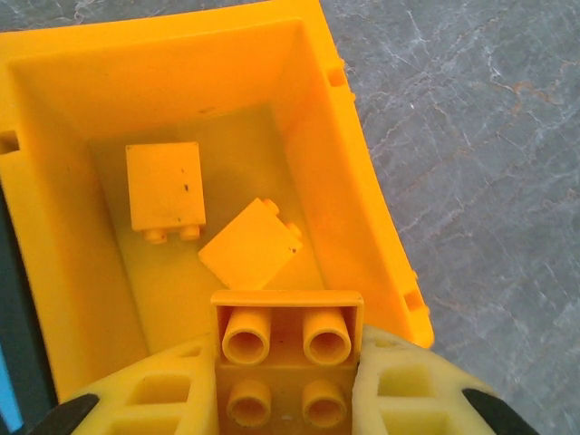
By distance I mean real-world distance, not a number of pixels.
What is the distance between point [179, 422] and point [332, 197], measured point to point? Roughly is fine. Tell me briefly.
Straight-line distance, point [179, 422] to point [332, 197]: 115mm.
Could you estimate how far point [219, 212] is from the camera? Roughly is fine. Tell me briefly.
The z-distance from the camera to point [219, 212] is 193mm.
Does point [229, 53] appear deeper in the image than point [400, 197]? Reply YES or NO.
NO
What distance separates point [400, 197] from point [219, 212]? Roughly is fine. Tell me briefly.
The distance of point [400, 197] from point [219, 212] is about 111mm.
